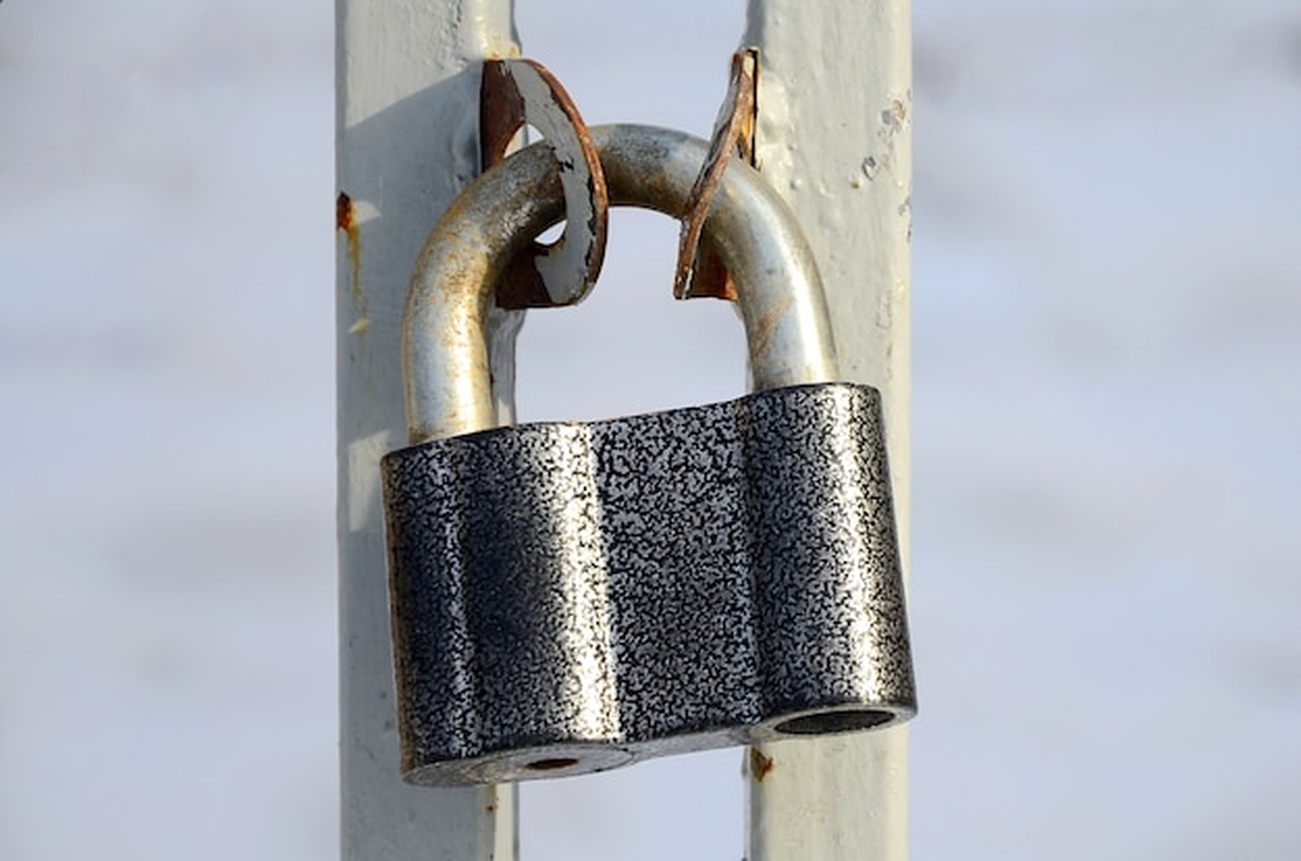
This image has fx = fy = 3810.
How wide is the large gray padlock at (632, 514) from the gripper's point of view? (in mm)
74 mm.
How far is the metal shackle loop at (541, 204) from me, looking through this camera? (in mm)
586 mm.
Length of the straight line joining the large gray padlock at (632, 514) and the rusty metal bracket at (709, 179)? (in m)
0.05 m.
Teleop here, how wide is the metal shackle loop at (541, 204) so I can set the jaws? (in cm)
6 cm.
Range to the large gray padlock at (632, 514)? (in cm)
57 cm.
